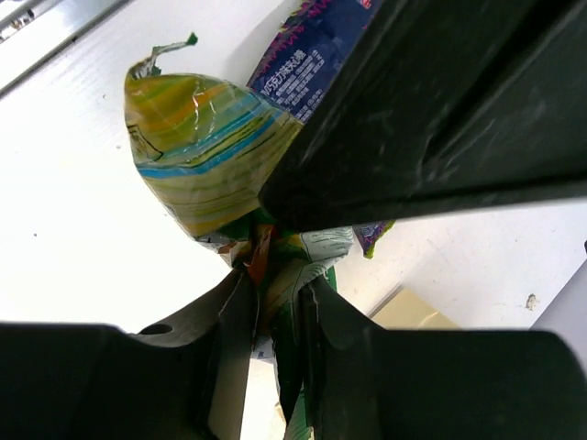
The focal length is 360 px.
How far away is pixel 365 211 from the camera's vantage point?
7.3 cm

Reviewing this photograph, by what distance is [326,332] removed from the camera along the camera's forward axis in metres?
0.074

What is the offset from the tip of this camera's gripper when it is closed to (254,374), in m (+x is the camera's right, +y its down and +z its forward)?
(-0.036, 0.145, 0.239)

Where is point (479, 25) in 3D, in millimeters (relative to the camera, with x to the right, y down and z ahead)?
(28, -31, 54)

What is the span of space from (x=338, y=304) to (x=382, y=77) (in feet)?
0.185

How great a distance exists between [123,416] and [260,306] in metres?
0.086

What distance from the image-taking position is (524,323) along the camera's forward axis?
1.980 ft

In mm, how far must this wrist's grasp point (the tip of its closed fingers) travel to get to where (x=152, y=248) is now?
198

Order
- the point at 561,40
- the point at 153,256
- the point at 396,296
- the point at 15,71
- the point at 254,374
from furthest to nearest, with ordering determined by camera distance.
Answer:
the point at 396,296 → the point at 254,374 → the point at 153,256 → the point at 15,71 → the point at 561,40

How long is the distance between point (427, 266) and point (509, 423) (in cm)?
46.5

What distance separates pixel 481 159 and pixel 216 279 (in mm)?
305

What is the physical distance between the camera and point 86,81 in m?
0.261

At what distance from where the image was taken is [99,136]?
0.896 feet

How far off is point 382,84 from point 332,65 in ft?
0.817

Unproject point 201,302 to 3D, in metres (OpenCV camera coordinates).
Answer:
(-0.025, 0.020, 0.095)

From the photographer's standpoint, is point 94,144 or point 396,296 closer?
point 94,144

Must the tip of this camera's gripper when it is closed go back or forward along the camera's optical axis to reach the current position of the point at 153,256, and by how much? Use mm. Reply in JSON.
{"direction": "forward", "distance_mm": 162}

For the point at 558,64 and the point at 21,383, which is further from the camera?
the point at 558,64

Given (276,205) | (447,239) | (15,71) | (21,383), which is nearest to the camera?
(21,383)

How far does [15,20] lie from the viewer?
0.241 metres

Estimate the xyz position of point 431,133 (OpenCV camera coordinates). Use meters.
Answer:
(0.025, -0.017, 0.064)

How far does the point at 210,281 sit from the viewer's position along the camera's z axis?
340 mm

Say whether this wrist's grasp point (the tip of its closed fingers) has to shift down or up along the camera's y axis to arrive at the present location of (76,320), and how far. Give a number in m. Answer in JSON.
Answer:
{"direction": "down", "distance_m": 0.063}

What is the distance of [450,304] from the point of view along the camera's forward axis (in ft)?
1.655

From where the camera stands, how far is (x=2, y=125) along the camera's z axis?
0.246 meters

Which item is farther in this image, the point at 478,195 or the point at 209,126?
the point at 209,126

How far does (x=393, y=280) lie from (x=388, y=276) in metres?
0.012
